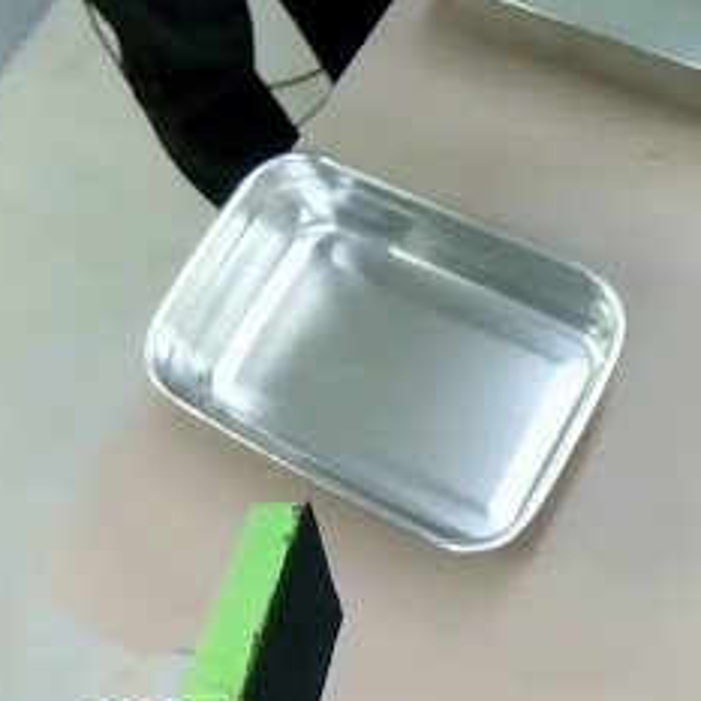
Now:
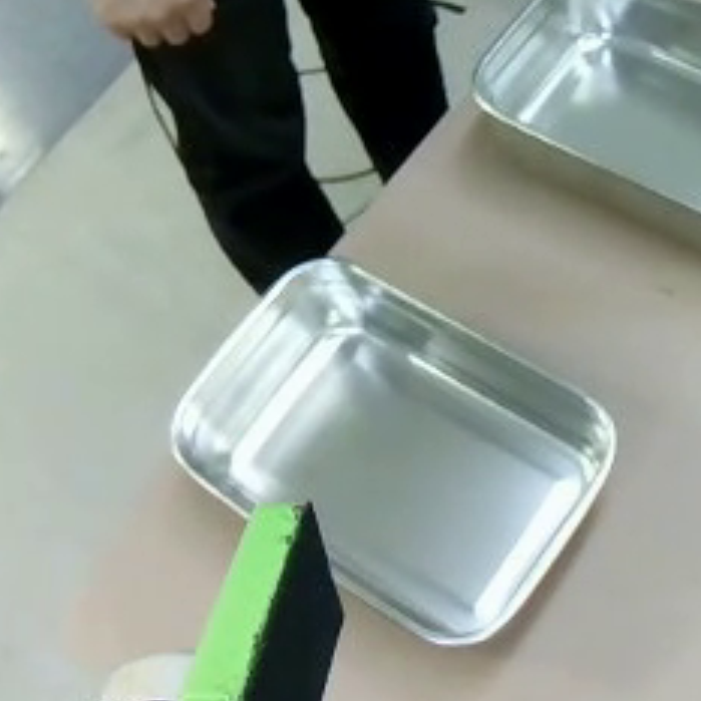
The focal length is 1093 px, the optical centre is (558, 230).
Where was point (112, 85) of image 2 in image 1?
[47, 13]
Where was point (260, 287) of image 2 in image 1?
[219, 199]
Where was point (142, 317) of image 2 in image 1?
[101, 247]
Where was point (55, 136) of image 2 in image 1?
out of view
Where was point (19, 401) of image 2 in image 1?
out of view
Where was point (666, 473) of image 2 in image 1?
[676, 346]
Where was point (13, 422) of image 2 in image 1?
out of view
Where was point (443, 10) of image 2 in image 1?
out of view
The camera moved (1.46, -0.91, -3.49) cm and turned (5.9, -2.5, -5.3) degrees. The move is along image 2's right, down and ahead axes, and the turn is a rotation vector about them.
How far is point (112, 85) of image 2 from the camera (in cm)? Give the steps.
Match in image 1: (47, 13)
Lens distortion: too large to triangulate
Depth ≈ 189.0 cm
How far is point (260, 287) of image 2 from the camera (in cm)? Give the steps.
Match in image 1: (219, 199)
Lens distortion: too large to triangulate
Depth ≈ 144.5 cm
